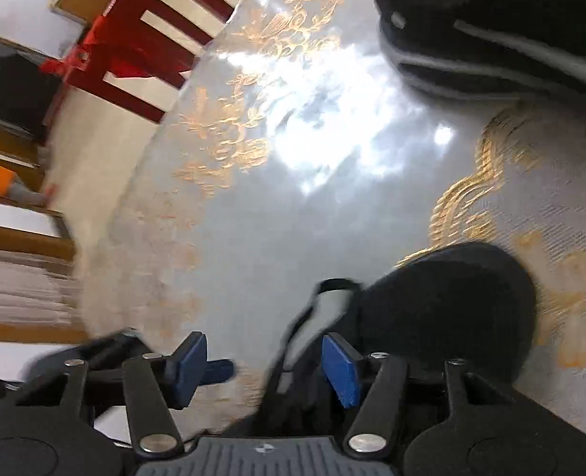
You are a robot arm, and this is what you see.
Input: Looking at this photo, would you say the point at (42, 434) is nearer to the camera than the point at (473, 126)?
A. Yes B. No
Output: A.
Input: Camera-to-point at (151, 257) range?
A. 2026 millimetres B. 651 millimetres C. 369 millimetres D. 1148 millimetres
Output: C.
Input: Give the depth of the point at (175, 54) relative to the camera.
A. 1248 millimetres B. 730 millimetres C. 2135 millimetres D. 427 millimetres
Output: B.
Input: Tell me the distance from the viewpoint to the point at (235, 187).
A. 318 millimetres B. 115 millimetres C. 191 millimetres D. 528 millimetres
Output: A.
